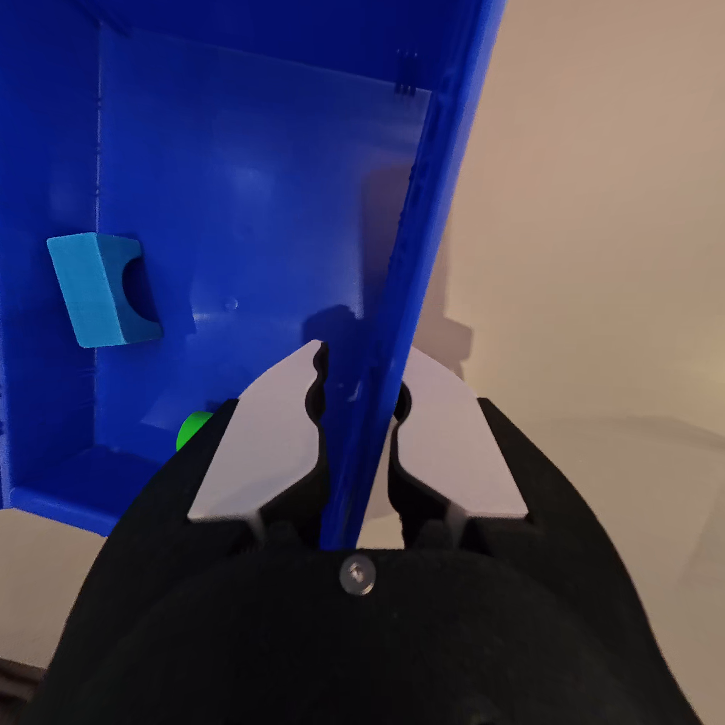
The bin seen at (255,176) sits 17.2 cm from the camera.
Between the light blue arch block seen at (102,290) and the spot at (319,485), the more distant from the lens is the light blue arch block seen at (102,290).
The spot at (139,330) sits 18.5 cm from the camera.
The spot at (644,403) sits 17.9 cm from the camera.
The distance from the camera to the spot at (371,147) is 16.2 cm.
